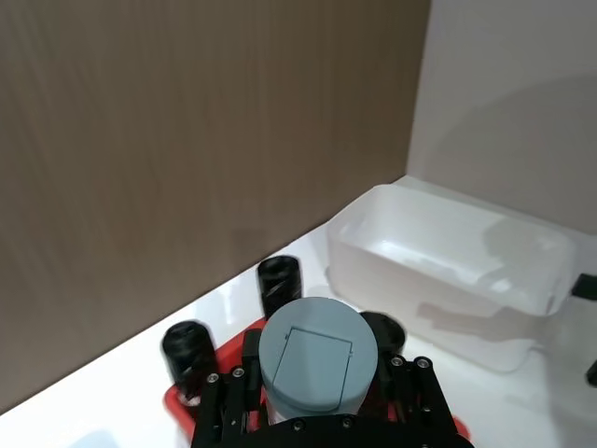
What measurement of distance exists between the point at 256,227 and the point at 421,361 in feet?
1.575

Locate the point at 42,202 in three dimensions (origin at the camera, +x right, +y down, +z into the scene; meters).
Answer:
(-0.265, -0.018, 0.375)

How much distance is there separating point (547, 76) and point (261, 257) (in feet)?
1.995

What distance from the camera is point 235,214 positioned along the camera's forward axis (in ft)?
1.884

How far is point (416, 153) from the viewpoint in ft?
2.939

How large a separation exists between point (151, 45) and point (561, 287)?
21.80 inches

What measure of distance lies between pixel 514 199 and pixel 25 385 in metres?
0.889

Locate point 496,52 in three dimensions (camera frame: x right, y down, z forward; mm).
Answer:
(376, -318, 695)

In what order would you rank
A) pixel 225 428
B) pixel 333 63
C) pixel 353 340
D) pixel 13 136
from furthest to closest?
pixel 333 63 > pixel 13 136 > pixel 353 340 > pixel 225 428

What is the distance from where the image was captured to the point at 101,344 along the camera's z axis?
0.484 metres

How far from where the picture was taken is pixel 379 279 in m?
0.493

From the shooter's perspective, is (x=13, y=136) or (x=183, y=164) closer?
(x=13, y=136)

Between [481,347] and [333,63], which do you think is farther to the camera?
[333,63]

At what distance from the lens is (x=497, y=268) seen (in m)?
0.580

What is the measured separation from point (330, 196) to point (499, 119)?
14.77 inches

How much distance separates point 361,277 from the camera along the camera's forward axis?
51.6 centimetres

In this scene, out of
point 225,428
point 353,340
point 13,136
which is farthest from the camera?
point 13,136

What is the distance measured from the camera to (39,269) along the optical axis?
0.395 meters

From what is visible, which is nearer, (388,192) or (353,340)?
(353,340)

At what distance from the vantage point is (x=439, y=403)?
0.470 feet

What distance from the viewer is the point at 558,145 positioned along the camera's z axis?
0.684m

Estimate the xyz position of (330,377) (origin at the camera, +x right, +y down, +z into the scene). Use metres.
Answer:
(0.013, 0.066, 0.154)

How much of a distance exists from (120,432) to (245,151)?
38.3 cm
